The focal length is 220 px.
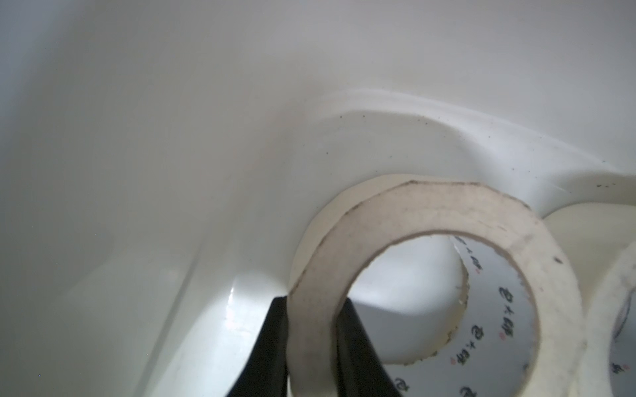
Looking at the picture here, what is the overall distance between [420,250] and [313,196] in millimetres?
66

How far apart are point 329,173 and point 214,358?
4.15 inches

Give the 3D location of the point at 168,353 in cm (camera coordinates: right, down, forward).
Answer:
(-7.2, 7.8, 11.1)

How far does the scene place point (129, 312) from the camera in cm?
10.7

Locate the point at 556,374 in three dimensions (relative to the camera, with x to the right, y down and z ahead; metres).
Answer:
(0.090, 0.066, 0.083)

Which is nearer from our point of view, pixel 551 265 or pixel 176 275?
pixel 551 265

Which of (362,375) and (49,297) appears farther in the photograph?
(49,297)

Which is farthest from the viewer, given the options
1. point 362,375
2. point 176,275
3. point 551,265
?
point 176,275

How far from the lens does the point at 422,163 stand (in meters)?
0.118

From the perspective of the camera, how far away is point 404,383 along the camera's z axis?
4.49 inches

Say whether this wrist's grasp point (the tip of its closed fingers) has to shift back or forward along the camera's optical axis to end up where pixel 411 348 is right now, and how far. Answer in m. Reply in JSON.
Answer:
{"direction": "forward", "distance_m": 0.030}

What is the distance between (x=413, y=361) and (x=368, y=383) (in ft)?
0.294

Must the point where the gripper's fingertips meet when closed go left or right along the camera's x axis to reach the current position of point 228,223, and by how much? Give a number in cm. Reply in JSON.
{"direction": "left", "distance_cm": 4.1}

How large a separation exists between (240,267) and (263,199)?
0.111 ft

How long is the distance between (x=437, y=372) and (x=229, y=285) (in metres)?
0.114

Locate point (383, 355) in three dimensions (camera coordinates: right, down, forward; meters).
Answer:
(0.039, 0.088, 0.124)

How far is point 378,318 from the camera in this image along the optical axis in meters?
0.123

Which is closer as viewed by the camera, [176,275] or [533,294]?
[533,294]

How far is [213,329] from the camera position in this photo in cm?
11.1

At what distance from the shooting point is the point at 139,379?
11.0 cm

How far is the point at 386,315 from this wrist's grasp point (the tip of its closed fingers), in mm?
52

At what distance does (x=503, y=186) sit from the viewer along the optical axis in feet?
0.402

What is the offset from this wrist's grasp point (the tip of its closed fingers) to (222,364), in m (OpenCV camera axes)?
(-0.046, 0.034, 0.018)

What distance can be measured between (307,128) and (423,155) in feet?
0.206

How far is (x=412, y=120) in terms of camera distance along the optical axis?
0.370 feet

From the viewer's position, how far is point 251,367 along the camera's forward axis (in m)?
0.064

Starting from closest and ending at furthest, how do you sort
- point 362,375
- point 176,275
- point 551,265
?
point 362,375, point 551,265, point 176,275
